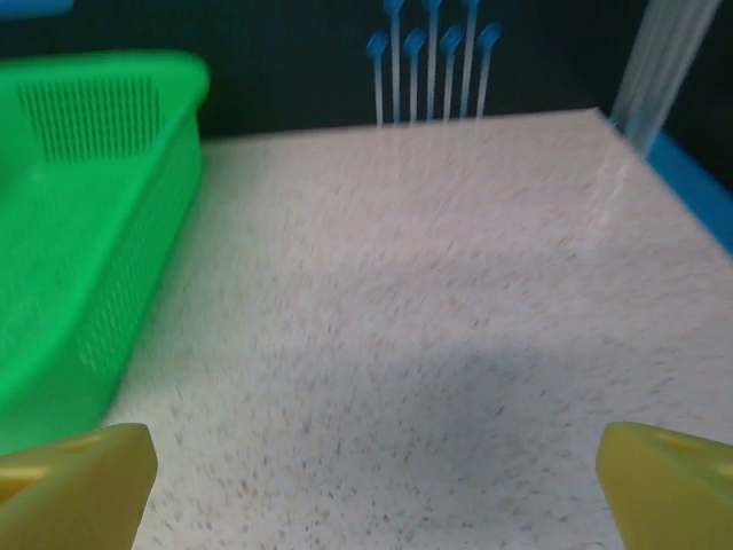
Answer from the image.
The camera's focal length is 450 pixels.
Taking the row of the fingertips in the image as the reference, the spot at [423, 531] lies below it.
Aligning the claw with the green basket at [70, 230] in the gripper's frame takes 26.5 centimetres to the left and 6.2 centimetres down.
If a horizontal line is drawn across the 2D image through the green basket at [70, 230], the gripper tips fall below it.
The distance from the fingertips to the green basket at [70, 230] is 40.5 centimetres.
